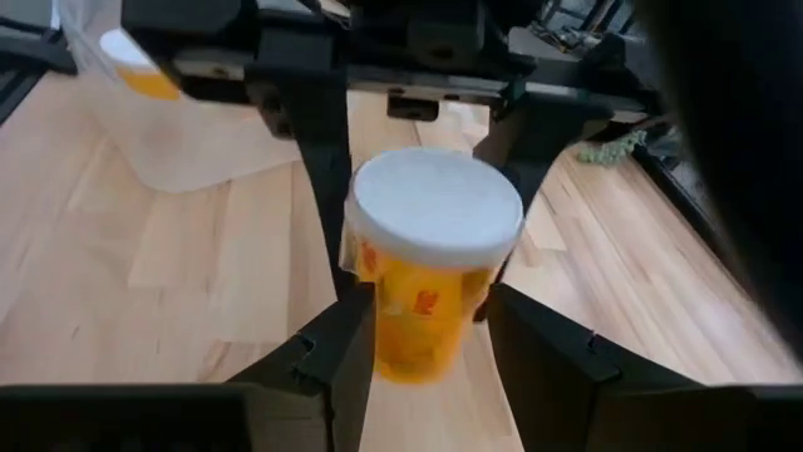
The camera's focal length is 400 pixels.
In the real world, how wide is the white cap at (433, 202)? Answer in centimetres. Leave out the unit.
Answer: 4.2
